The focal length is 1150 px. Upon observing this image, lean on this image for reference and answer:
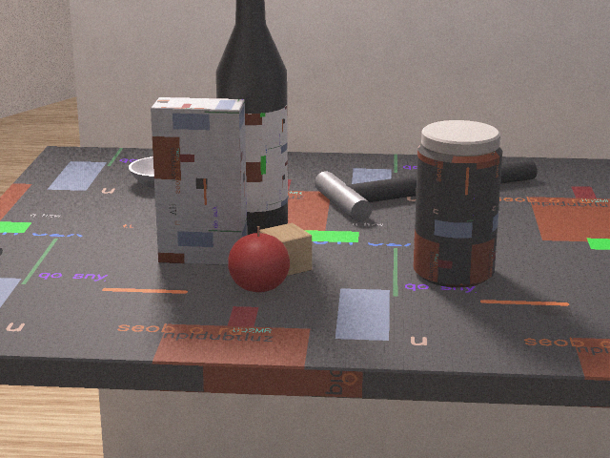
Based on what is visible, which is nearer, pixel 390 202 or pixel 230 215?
pixel 230 215

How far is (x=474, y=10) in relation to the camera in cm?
169.3

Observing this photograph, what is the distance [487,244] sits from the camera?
3.778 ft

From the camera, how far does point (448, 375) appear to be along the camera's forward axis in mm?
1001

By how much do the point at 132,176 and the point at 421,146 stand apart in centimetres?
47.2

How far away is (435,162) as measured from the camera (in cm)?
112.0

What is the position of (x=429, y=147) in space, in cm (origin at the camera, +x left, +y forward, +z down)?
(-12.1, 112.6, -7.9)

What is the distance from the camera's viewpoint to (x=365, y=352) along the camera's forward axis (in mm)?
1035

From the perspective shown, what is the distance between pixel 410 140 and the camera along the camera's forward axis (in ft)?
5.82

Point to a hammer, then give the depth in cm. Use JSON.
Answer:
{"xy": [394, 189], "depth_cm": 138.5}

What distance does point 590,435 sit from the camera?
1941mm

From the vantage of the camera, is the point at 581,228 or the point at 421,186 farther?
the point at 581,228

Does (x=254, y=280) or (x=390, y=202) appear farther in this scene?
(x=390, y=202)

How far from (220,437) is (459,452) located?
16.20 inches

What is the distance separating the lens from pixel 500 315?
1.10 m

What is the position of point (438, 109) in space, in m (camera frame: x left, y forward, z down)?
(-0.203, 1.752, -0.181)

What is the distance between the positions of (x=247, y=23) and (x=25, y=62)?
308.6 cm

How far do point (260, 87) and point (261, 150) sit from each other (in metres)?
0.07
